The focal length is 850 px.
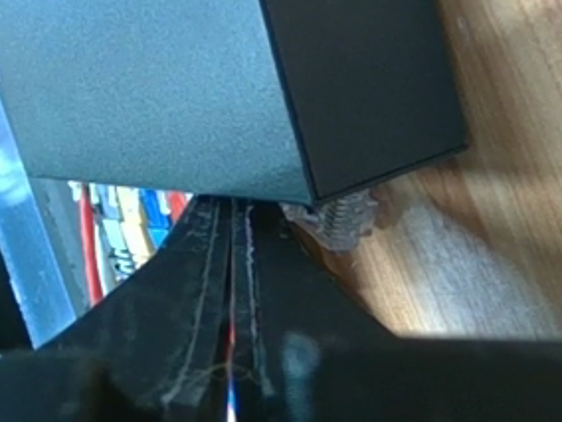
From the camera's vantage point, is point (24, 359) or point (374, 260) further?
point (374, 260)

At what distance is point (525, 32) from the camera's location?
0.100 meters

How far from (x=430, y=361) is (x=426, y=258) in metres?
0.106

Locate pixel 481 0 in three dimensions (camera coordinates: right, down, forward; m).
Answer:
(0.025, -0.026, 0.105)

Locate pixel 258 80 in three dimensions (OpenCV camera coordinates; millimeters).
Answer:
(-3, -17, 107)

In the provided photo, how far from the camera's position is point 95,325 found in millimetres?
87

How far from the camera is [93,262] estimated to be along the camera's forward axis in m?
0.363

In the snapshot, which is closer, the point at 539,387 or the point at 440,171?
the point at 539,387

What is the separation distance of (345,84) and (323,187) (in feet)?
0.043

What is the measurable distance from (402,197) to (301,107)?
0.131ft

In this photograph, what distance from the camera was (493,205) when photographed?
4.68 inches

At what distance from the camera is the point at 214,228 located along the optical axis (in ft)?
0.392

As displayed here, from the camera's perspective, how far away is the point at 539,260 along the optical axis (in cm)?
11.5

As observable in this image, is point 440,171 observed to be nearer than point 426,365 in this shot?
No

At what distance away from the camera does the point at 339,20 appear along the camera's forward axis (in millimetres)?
106

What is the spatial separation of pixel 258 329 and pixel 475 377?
51 millimetres

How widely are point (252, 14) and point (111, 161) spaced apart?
70 millimetres

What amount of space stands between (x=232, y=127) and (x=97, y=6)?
48 mm

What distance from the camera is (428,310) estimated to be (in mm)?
145

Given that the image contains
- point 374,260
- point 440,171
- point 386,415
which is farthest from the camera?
point 374,260

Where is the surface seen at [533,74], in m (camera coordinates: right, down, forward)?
(0.030, -0.016, 0.102)

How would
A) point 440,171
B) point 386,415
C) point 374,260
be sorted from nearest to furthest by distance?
point 386,415
point 440,171
point 374,260

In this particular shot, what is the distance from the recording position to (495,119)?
11.1 centimetres
